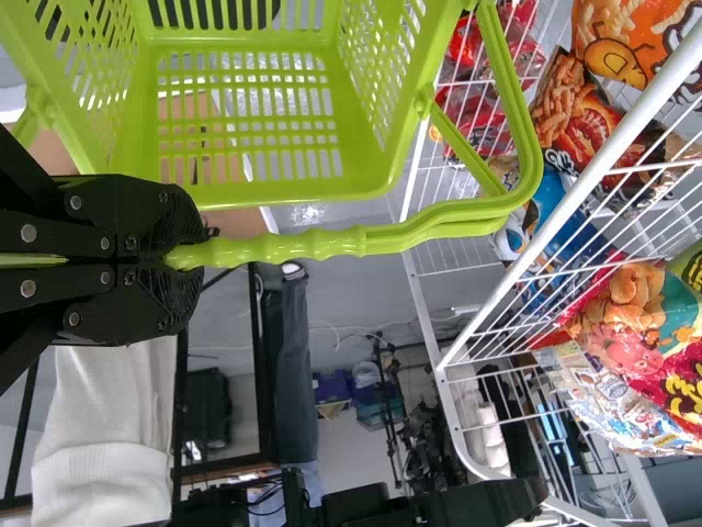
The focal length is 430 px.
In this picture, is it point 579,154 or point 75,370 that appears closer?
point 579,154

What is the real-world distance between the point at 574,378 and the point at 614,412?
0.205 feet

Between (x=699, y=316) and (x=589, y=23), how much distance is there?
316mm

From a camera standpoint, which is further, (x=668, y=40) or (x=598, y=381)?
(x=598, y=381)

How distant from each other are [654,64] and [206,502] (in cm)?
56.2

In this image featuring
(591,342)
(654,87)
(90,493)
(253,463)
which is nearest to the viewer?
(654,87)

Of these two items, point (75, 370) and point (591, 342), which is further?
point (75, 370)

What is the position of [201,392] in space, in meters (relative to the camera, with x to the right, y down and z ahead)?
(-1.268, 1.135, 3.656)

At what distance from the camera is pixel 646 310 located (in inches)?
16.96

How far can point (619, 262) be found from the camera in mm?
421

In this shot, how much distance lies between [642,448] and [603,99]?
45.4cm

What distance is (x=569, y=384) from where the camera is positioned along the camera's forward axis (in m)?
0.615

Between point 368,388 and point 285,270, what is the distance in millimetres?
2045

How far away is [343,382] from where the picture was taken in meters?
4.216

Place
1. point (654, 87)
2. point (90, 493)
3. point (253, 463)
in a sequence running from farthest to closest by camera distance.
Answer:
1. point (253, 463)
2. point (90, 493)
3. point (654, 87)

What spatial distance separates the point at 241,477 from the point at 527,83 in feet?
5.833

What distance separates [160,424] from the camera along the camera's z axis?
1.197 meters

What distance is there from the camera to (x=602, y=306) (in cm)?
47.0

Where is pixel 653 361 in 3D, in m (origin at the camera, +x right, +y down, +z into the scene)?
(0.331, 0.112, 0.466)

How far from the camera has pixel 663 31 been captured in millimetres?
398

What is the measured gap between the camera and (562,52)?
19.98 inches

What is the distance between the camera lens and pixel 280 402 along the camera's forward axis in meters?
1.984

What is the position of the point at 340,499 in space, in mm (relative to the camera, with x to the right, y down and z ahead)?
(-7, 165, 295)
